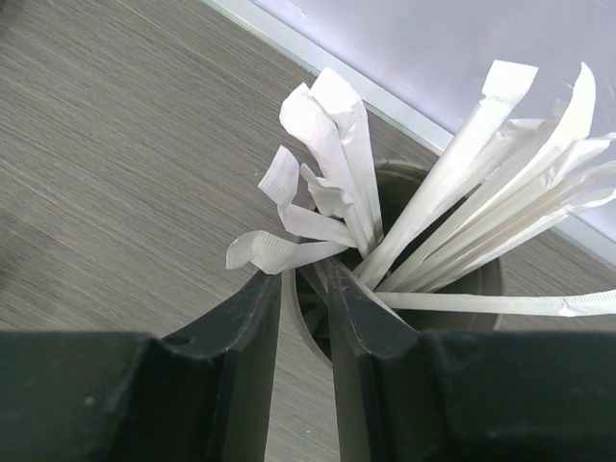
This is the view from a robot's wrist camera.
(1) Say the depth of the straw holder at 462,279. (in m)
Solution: 0.198
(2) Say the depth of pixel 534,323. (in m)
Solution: 0.345
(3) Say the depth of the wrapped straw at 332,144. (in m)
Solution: 0.134
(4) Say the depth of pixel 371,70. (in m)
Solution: 0.353
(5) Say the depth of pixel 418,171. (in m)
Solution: 0.187
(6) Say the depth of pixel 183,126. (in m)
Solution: 0.317
